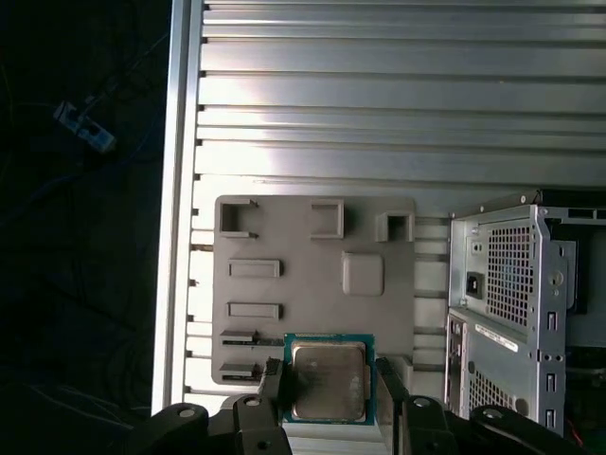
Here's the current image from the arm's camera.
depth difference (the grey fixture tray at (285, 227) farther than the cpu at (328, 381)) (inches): 10.1
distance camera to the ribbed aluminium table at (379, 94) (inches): 16.5
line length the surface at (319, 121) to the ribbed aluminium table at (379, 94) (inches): 2.9
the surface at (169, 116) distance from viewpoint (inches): 16.9
